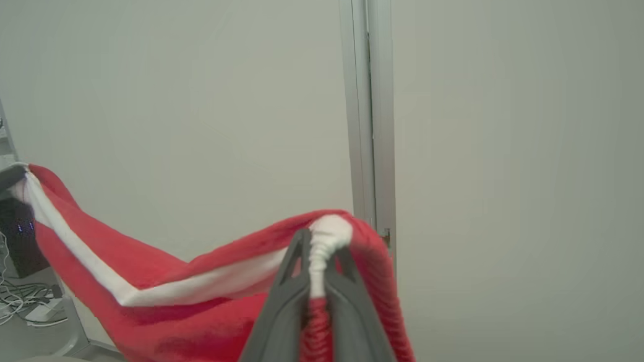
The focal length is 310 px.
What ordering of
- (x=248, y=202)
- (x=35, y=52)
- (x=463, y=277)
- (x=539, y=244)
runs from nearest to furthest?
1. (x=539, y=244)
2. (x=463, y=277)
3. (x=248, y=202)
4. (x=35, y=52)

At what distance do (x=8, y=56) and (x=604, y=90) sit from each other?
3.812 ft

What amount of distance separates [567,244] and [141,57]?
0.808m

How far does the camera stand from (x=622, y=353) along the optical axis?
0.398 m

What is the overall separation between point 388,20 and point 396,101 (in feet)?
0.363

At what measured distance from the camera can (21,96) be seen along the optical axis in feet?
2.369

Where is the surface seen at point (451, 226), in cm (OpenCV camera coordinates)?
(19.5, 6.9, 46.2)

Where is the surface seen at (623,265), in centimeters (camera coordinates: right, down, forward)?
(39.0, 10.9, 38.4)

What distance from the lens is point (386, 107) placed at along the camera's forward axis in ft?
1.558

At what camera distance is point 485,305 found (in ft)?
1.511

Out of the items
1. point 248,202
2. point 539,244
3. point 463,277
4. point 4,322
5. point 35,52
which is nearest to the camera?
point 539,244

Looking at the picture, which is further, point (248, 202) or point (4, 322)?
point (4, 322)

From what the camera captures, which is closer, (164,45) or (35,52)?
(164,45)

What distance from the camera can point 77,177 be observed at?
2.602 ft

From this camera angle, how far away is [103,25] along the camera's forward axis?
0.638 meters

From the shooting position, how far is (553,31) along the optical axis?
378mm

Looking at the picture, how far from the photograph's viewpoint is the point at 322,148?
0.523m

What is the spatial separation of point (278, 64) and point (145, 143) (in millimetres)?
371

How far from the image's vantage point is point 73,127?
2.302 feet

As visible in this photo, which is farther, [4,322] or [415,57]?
[4,322]

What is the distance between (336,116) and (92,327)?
41.27 inches

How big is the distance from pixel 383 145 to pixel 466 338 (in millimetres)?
343

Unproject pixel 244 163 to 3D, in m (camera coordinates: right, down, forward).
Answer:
(-0.151, -0.033, 0.589)
